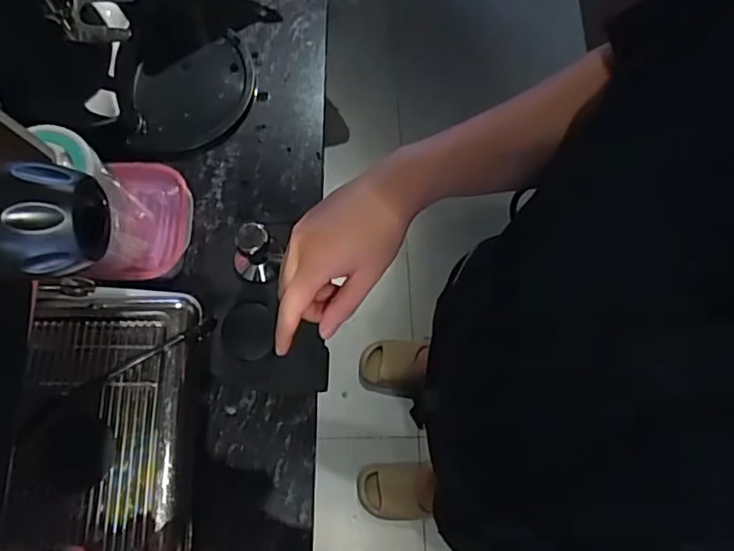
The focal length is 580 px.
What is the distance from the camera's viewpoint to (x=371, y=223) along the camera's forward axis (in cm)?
39.3

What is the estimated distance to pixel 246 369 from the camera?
2.064 ft

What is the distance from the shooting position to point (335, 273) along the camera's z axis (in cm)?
39.7

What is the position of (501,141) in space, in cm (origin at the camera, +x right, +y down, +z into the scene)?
(9.5, -9.5, 42.0)

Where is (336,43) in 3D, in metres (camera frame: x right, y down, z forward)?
(-0.082, -0.626, 1.568)

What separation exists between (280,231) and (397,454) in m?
0.897

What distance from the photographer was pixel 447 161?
41.3cm

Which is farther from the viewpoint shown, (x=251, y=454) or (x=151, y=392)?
(x=251, y=454)

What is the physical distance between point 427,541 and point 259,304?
3.233 feet

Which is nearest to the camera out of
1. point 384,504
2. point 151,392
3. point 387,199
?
point 387,199

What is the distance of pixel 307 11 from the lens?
0.813 m

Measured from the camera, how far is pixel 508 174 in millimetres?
437

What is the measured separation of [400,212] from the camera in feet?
1.320

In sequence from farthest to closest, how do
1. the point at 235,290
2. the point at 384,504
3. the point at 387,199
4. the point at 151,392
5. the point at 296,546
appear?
1. the point at 384,504
2. the point at 235,290
3. the point at 296,546
4. the point at 151,392
5. the point at 387,199

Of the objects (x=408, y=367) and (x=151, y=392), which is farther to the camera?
(x=408, y=367)

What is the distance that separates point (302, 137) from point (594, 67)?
41.0 centimetres

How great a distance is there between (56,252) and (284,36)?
669 mm

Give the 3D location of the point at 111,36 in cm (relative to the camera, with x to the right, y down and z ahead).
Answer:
(-28.5, -26.7, 63.3)

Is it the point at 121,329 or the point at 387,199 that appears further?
the point at 121,329

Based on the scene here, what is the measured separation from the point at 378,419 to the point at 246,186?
892 millimetres

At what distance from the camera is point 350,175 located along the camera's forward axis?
1.725 metres

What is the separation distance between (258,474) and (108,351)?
0.234 m

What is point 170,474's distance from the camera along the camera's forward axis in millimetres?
440
